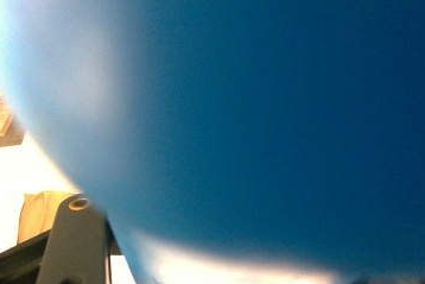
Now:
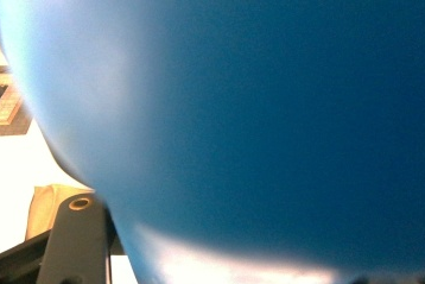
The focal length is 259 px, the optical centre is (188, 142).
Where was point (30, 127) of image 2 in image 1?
[24, 137]
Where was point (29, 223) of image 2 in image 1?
[20, 229]
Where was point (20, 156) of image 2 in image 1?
[16, 166]
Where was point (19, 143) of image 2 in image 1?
[14, 153]
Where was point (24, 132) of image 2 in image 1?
[19, 142]
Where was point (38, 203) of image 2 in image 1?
[29, 210]
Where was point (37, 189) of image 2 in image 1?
[27, 196]
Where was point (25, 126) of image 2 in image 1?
[20, 136]
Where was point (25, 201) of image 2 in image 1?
[16, 208]
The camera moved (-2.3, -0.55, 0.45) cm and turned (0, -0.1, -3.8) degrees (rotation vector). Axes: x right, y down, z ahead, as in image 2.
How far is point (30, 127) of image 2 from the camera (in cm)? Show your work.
Match in image 1: (24, 137)
Lens distortion: small
Corrected for the turn = (24, 137) rotated by (0, 0.1, 3.8) degrees = (25, 126)
Shift in x = 25 - 30 = -5 px, too small to triangulate
Estimated depth ≈ 130.9 cm
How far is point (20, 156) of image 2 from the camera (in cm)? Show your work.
Match in image 1: (16, 166)
Lens distortion: small
Corrected for the turn = (16, 166) rotated by (0, 0.1, 3.8) degrees = (15, 155)
Shift in x = 15 - 20 = -5 px, too small to triangulate
Estimated depth ≈ 119.5 cm
